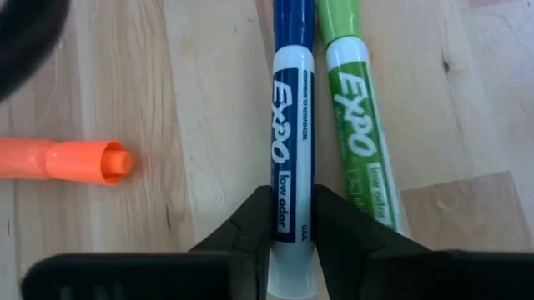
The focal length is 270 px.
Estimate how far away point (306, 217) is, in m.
0.092
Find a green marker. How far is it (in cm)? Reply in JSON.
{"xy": [371, 191], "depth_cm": 9.5}
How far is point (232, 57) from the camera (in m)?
0.124
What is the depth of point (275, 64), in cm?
10.2
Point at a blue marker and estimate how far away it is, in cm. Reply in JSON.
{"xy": [292, 270], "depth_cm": 8.8}
